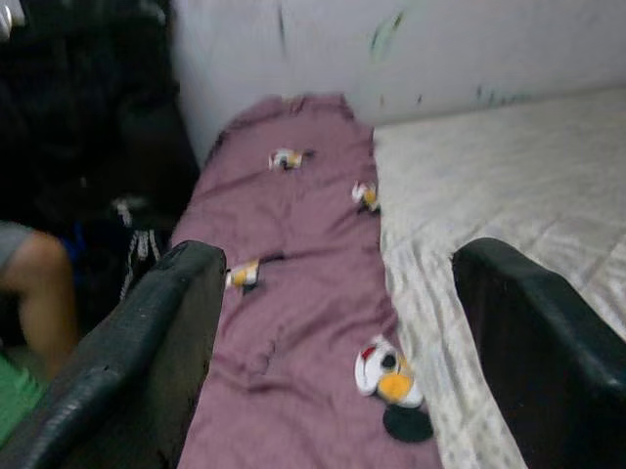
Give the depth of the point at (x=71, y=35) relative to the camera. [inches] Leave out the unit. 35.1
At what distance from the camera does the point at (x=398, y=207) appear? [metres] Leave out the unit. 0.852
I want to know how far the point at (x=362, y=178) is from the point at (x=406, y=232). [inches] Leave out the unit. 8.4
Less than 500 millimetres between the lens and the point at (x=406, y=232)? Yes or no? No.
